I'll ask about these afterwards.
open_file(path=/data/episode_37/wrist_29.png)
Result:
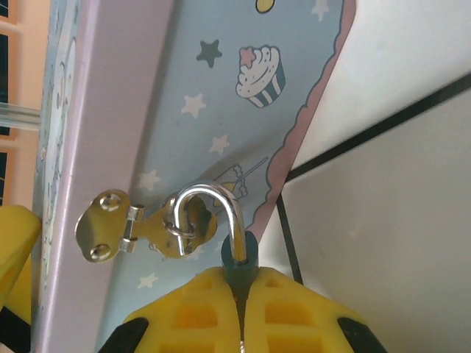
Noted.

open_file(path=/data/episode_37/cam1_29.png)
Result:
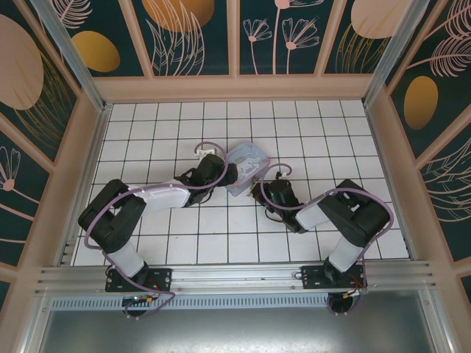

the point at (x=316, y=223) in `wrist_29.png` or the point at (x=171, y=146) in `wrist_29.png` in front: the point at (x=171, y=146) in `wrist_29.png`
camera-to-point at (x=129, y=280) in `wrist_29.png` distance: 10 cm
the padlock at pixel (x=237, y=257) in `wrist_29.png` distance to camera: 8 cm
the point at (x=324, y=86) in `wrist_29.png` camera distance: 10 cm
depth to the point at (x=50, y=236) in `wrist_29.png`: 8 cm
